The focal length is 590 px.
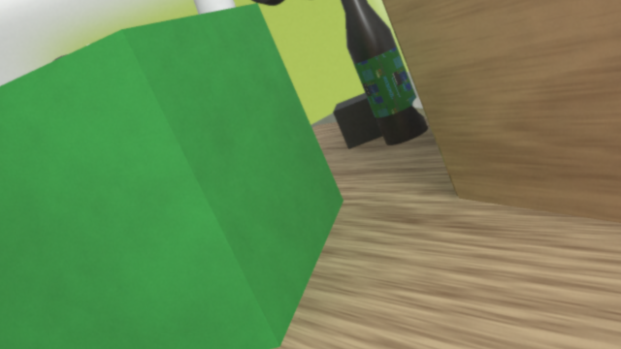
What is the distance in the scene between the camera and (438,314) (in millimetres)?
346

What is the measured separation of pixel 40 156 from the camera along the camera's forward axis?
0.38 metres

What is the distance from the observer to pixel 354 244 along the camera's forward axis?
502mm

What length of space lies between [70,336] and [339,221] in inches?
10.01

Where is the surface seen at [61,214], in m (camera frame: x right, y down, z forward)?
(-0.160, 0.026, 0.394)

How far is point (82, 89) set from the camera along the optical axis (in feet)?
1.18

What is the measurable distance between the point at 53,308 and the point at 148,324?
6.9 cm

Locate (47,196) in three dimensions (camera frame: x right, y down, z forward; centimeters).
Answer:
(-16.8, 1.4, 39.1)

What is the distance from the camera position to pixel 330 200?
59.0cm

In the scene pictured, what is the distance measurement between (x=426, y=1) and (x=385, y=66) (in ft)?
1.03

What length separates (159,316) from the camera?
1.327 feet

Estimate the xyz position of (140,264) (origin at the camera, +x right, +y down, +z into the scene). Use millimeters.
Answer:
(-110, 58, 394)

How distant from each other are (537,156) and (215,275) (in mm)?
226

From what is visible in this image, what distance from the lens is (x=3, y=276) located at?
0.42m

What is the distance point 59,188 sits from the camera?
387mm

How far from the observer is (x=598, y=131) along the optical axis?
335 mm
